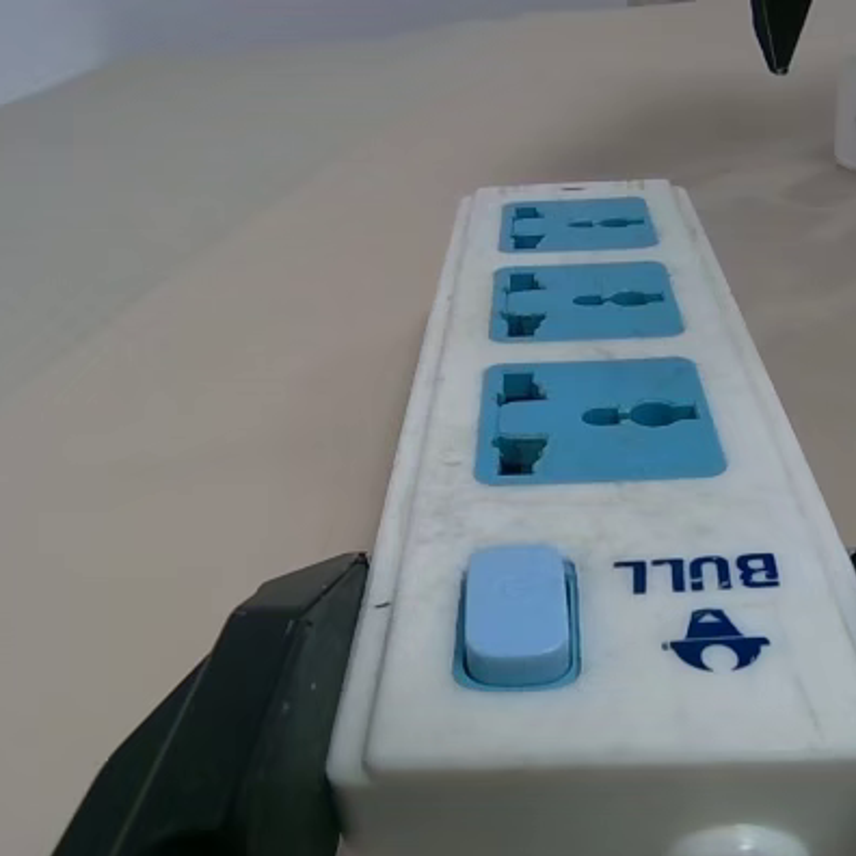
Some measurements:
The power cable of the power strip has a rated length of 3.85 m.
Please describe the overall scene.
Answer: A white power strip with three light blue socket panels, a light blue switch and dark blue BULL branding extends away from the camera over a plain beige surface. Dark gripper parts are visible beside its near end. Near the upper right, there is a dark pointed object and part of a white object at the edge of the frame.
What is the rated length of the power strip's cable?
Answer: The rated length of the cable is 3.85 m.
What distance separates the light blue switch seen at <515, 617> from the camera, in m? Round it.
Answer: Around 0.09 m.
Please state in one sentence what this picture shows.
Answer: The picture shows a white power strip with blue sockets positioned between the dark jaws of a gripper, above a pale surface.
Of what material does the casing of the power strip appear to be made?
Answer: The casing appears to be made of hard plastic.
How wide is the light blue switch seen at <515, 617>, so I know how far to open the claw, in m? Round it.
Answer: I'd put it at 0.01 m.
